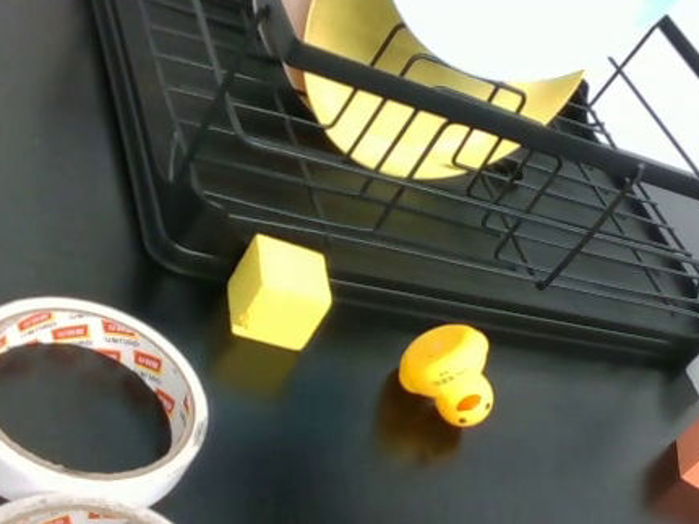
Width across the yellow block at (x=279, y=297), please. (Unit: m) ~0.050 m
I need to know which of the rack and the yellow block at (x=279, y=297) is farther from the camera. the rack
